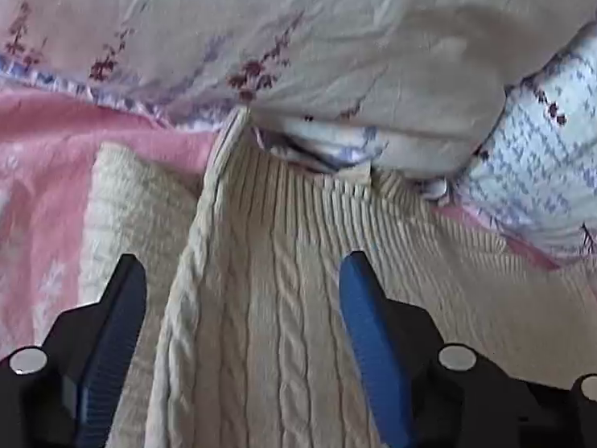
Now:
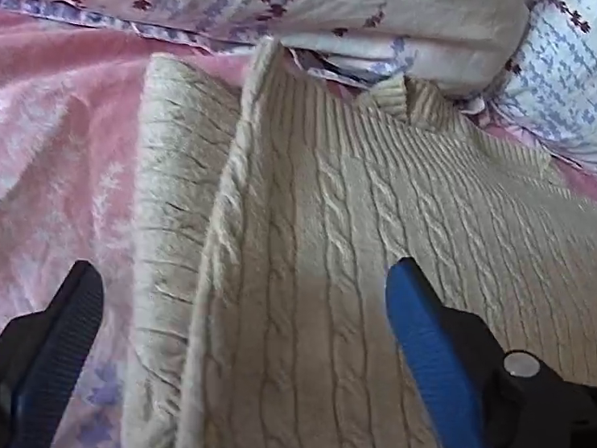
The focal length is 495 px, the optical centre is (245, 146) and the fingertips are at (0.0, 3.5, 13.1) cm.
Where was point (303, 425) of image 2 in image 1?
out of view
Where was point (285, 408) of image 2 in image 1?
out of view
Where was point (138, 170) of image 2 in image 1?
[82, 280]
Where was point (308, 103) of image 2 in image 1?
[270, 181]
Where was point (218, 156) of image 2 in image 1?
[170, 275]
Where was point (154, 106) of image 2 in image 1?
[103, 209]
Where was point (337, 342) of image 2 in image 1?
[286, 438]
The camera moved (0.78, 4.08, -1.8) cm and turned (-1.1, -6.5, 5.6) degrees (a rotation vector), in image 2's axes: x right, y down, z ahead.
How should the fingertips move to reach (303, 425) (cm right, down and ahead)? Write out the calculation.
Match in image 1: out of view, so can't triangulate
Estimated depth ≈ 13.8 cm
Right of the camera ≈ 1.8 cm
Down from the camera ≈ 8.9 cm
From the fingertips = (right, down, depth) − fingertips = (1.8, 8.9, 13.8) − (0.0, 3.5, 13.1) = (1.8, 5.4, 0.7) cm
If I closed now, would that point be between the fingertips? no
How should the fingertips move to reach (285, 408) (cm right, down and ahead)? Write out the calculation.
Match in image 1: out of view, so can't triangulate
Estimated depth ≈ 14.0 cm
Right of the camera ≈ 1.2 cm
Down from the camera ≈ 8.3 cm
From the fingertips = (right, down, depth) − fingertips = (1.2, 8.3, 14.0) − (0.0, 3.5, 13.1) = (1.2, 4.8, 0.9) cm
If I closed now, would that point be between the fingertips? no
